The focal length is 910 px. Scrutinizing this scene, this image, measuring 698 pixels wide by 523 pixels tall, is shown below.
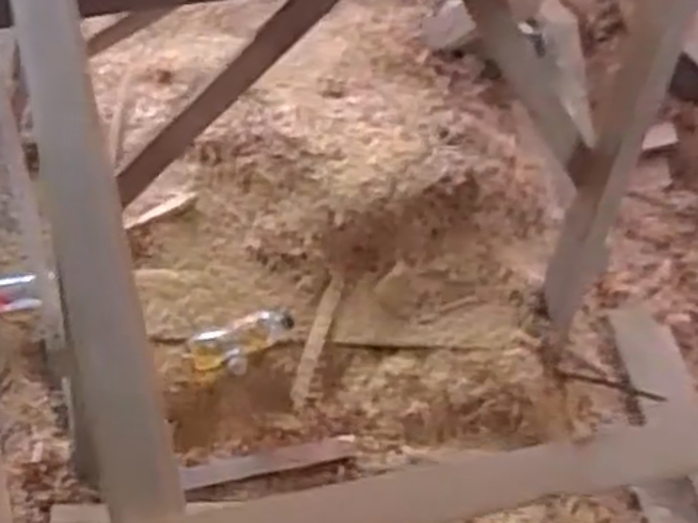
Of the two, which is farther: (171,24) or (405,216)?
(171,24)

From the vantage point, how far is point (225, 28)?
1896 millimetres

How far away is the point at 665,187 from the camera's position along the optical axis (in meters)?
1.933

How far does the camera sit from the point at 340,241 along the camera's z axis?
5.173ft

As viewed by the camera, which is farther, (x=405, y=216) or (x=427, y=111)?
(x=427, y=111)

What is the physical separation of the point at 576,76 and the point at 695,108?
0.832 ft

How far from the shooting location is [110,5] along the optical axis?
3.209ft

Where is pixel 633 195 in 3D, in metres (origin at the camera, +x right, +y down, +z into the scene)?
(0.520, -0.117, 1.908)

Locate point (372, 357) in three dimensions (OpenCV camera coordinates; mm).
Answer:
(31, 163, 1556)

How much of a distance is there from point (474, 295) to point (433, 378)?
0.164 metres

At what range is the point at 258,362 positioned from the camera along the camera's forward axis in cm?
152.2

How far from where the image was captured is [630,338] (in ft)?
5.691

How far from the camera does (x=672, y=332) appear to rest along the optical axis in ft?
5.817

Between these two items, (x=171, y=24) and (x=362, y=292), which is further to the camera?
(x=171, y=24)

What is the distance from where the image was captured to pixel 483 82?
6.256 ft

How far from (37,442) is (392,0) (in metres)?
1.171

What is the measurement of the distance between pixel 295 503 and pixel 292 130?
3.960ft

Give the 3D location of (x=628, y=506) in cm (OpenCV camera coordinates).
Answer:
(44.2, 40.6, 158.9)

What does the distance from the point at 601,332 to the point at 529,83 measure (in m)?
0.609

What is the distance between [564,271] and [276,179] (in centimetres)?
50.1

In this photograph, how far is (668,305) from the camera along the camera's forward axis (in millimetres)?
1805
